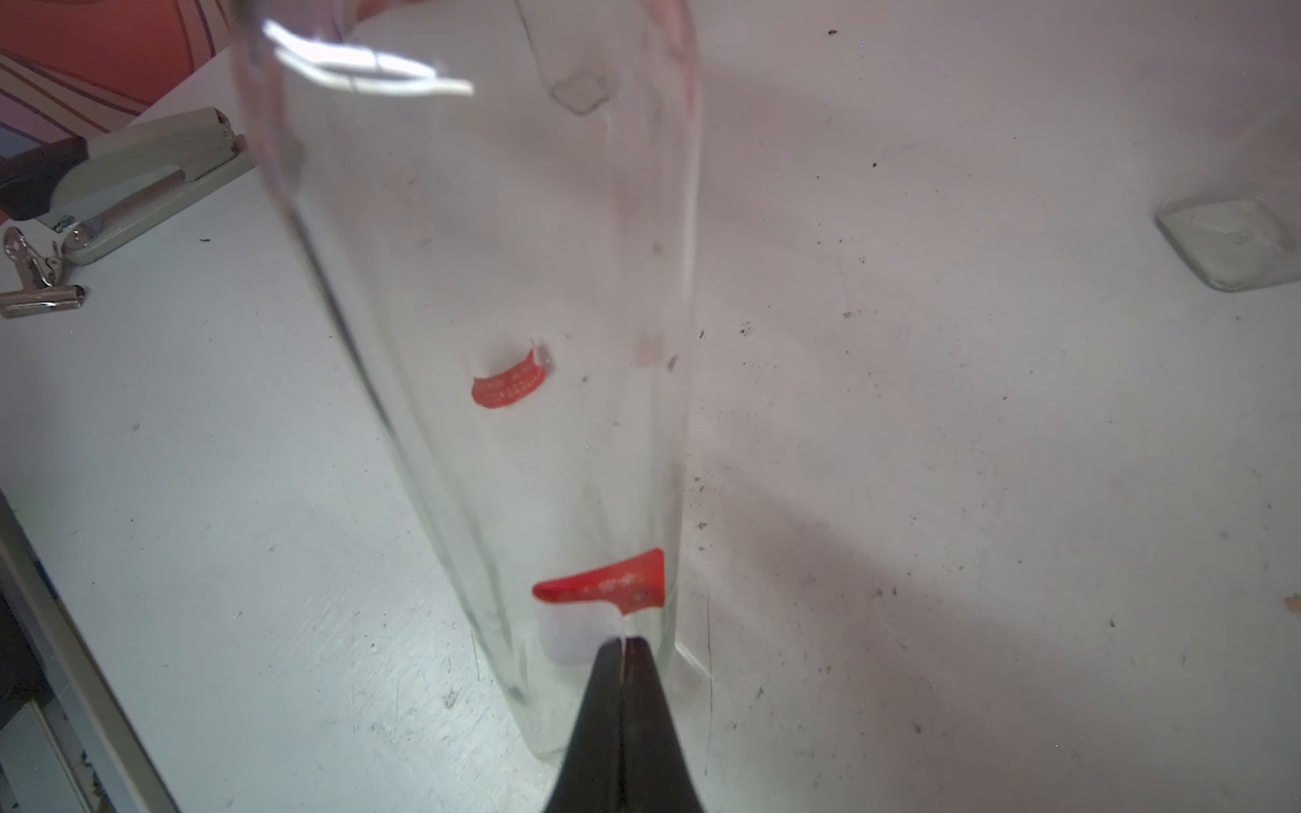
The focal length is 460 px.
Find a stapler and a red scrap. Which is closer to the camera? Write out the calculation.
Stapler: at (142, 166), depth: about 32.4 cm
Red scrap: at (507, 385), depth: about 24.8 cm
Depths: 24.8 < 32.4
Closer: red scrap
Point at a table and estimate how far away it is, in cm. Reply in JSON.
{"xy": [986, 422], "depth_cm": 21.2}
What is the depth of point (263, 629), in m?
0.22
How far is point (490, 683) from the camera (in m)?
0.20
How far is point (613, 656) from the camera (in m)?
0.09
